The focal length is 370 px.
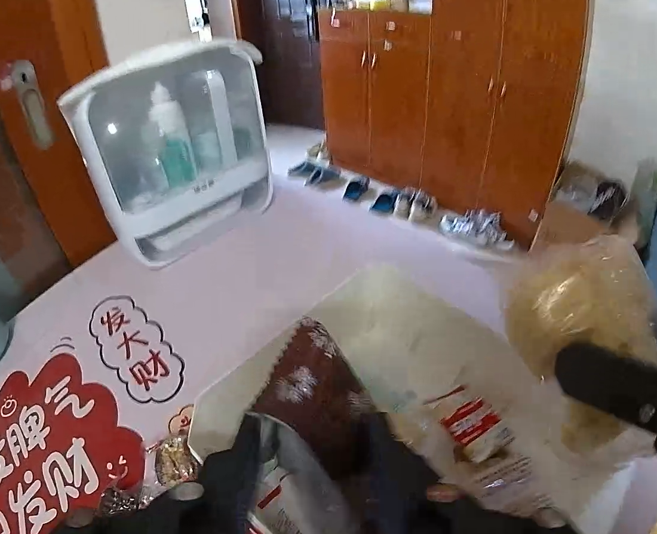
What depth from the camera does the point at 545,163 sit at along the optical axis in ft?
4.459

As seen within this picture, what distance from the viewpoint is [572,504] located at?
0.228 m

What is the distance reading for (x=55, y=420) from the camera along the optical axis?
308 millimetres

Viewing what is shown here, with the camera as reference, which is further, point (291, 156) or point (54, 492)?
point (291, 156)

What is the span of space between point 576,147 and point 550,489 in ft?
5.716

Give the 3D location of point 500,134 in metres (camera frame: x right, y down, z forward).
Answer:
(0.759, -0.617, 1.445)

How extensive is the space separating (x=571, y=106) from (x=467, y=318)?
1.404 meters

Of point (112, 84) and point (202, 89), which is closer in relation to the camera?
point (112, 84)

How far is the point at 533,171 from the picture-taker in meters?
1.423

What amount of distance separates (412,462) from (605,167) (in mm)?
1912

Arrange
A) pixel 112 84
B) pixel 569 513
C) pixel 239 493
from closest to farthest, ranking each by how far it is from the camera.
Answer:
pixel 239 493 → pixel 569 513 → pixel 112 84

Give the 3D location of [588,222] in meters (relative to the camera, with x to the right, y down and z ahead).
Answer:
(0.974, -0.213, 1.128)

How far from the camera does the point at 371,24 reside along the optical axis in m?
1.534

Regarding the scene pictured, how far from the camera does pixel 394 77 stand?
1.641 metres

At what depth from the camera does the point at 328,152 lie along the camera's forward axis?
2228 mm

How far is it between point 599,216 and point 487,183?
1.840ft

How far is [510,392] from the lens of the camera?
0.292m

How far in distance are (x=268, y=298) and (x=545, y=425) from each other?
1.105ft

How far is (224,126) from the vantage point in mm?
458

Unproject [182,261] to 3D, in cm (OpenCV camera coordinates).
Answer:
(-21.0, -1.3, 50.4)

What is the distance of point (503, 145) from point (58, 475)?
1780mm

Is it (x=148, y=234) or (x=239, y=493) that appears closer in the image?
(x=239, y=493)

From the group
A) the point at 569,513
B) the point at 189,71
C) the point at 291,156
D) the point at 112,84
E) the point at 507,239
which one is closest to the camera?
the point at 569,513
